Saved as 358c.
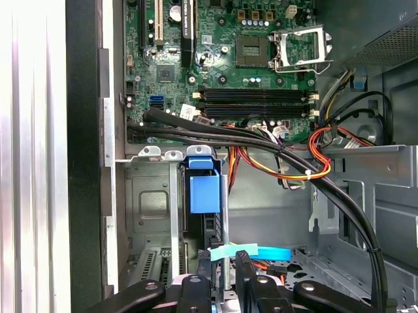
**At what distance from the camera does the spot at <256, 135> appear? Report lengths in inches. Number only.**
10.8

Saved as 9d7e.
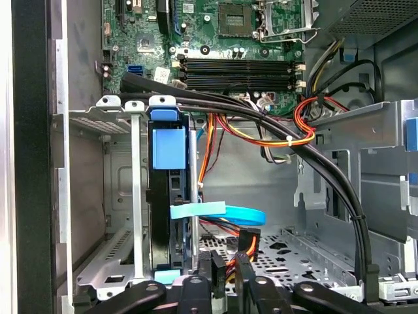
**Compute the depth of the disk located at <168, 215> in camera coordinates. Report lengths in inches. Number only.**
6.7

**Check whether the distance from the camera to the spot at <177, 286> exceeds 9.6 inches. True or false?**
false

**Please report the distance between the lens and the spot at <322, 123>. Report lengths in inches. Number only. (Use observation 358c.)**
12.9

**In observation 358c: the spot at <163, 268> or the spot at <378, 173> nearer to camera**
spot at <378, 173>

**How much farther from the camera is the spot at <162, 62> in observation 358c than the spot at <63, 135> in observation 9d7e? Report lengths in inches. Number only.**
6.5

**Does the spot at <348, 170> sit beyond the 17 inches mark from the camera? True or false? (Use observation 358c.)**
false

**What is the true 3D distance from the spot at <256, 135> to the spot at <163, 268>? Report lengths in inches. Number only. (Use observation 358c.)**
6.8

